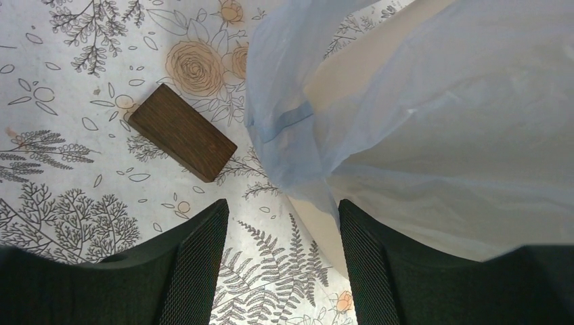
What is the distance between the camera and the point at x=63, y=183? Around 15.1 cm.
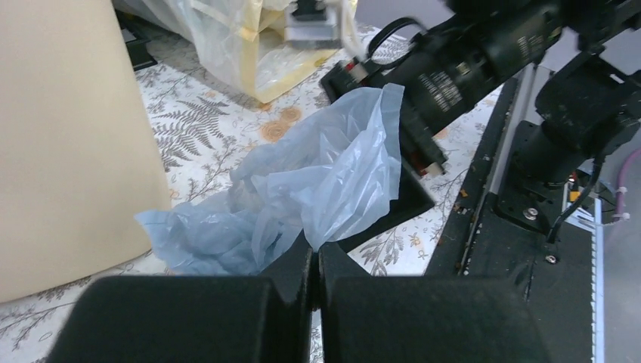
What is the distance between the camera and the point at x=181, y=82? Around 47.3 cm.
